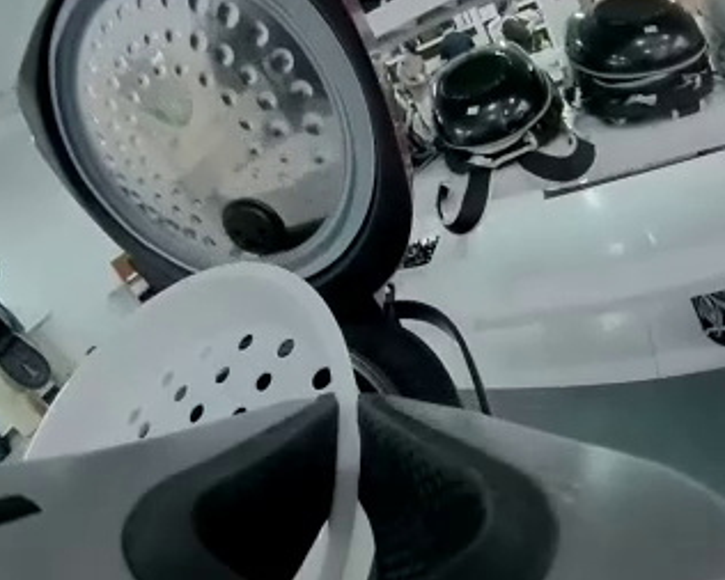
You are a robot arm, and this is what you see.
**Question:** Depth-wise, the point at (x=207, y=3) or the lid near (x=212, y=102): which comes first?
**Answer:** point at (x=207, y=3)

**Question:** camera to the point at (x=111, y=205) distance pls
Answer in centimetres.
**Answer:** 23.7

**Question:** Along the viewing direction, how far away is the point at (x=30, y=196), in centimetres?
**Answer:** 288.5

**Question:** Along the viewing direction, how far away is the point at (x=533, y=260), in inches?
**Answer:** 42.2

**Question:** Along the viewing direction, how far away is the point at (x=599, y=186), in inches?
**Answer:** 45.4

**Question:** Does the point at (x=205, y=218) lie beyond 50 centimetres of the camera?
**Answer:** no

